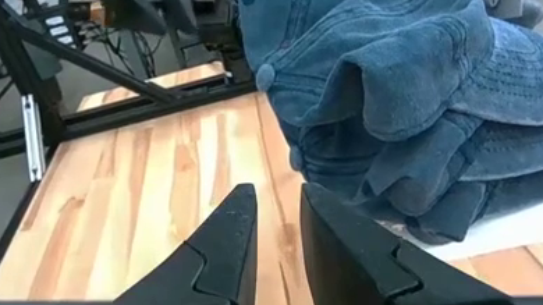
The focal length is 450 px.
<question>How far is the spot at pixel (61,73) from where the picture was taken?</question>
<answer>79.1 cm</answer>
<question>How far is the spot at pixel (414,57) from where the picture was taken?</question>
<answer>19.8 cm</answer>
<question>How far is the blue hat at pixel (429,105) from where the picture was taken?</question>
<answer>20.8 cm</answer>
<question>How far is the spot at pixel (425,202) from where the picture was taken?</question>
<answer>22.8 cm</answer>
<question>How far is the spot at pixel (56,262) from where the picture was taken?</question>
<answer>57.0 cm</answer>
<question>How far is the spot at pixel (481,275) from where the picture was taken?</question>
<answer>43.1 cm</answer>
